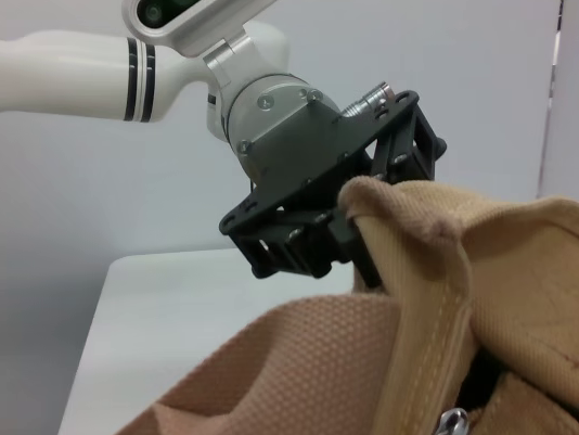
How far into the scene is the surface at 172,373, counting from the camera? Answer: 0.626 m
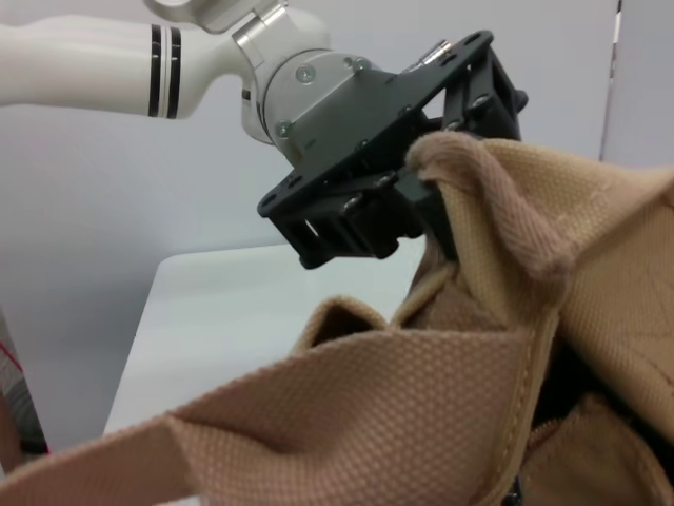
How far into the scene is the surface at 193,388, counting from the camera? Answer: 0.577 m
